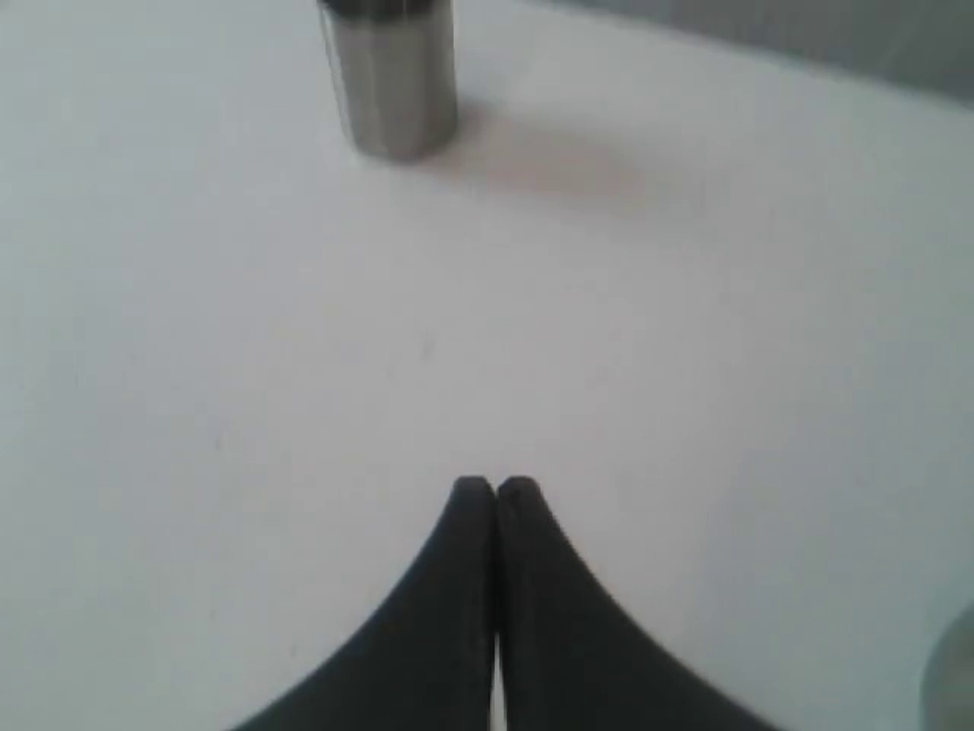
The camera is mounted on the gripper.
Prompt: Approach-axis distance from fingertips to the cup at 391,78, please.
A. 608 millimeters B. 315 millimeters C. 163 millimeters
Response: B

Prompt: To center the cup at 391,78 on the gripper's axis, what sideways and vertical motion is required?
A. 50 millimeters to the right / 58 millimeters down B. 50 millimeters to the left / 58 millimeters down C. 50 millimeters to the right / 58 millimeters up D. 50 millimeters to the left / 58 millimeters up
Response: D

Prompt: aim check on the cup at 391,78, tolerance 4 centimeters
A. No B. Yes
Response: A

